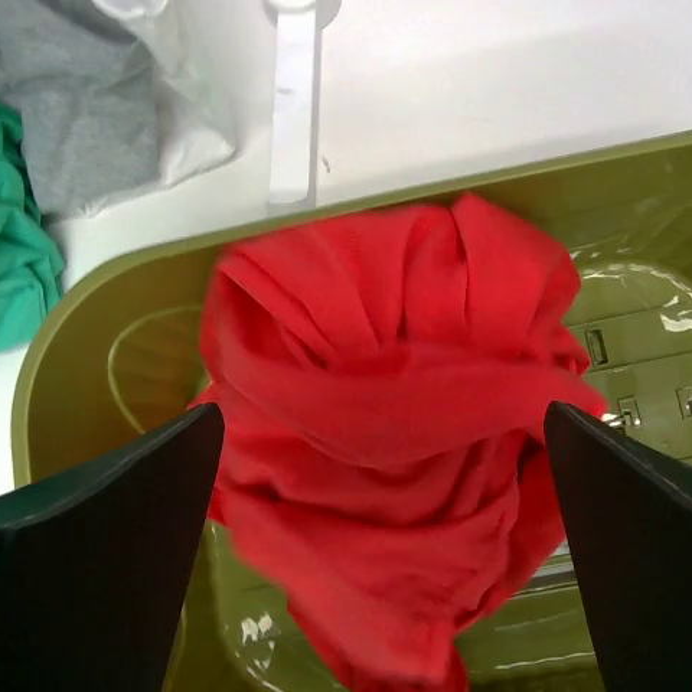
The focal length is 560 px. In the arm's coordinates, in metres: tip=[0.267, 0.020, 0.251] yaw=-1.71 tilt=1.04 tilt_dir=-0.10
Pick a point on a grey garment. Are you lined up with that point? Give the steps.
Grey garment: pixel (54, 58)
Going straight down, the gripper lands at: (397, 427)
Error right in the picture ≈ -0.194 m
Error up in the picture ≈ 0.207 m
Picture right, in the arm's axes = (cos(yaw), sin(yaw)) = (cos(-1.71), sin(-1.71)) = (-0.139, -0.990)
Picture up, in the arm's axes = (-sin(yaw), cos(yaw)) = (0.990, -0.139)
Move = error right × picture right + error up × picture up = -0.194 × (-0.139, -0.990) + 0.207 × (0.990, -0.139) = (0.232, 0.163) m
New position = tip + move = (0.267, 0.020) + (0.232, 0.163) = (0.499, 0.183) m
Length of the move = √(0.232² + 0.163²) = 0.284 m
Lined up (within 0.02 m)? 0.284 ≥ 0.02, so no
